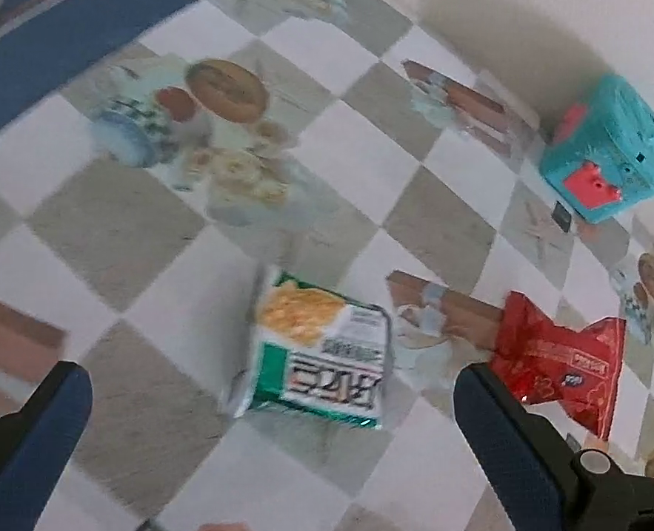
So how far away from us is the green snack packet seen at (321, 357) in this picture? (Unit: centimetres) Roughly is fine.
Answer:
18 cm.
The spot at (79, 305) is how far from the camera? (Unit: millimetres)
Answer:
175 mm.
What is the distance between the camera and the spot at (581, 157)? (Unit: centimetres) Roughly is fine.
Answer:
29 cm.
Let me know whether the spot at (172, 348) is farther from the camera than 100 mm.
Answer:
Yes.
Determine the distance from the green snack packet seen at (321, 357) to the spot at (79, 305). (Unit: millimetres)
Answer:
105 mm.
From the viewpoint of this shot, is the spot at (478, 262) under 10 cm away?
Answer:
No.
